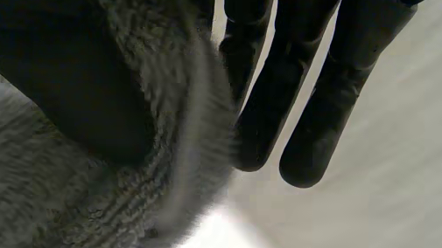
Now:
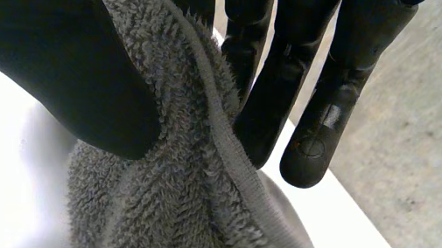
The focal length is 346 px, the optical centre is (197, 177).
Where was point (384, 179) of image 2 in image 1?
[295, 233]
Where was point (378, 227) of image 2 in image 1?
out of view
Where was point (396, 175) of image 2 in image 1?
[306, 229]
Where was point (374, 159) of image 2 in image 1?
[283, 213]
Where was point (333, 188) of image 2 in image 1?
[244, 247]
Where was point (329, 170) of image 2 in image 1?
[240, 228]
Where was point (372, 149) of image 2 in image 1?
[280, 202]
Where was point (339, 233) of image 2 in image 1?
out of view
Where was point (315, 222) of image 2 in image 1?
out of view
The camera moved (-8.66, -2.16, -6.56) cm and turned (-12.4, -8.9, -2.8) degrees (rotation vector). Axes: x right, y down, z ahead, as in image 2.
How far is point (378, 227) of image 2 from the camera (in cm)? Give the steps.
In image 1: out of view, so can't triangulate
Depth by eye ≈ 62.7 cm
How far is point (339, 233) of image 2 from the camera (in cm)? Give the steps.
In image 1: out of view, so can't triangulate
Depth by eye ≈ 54.9 cm
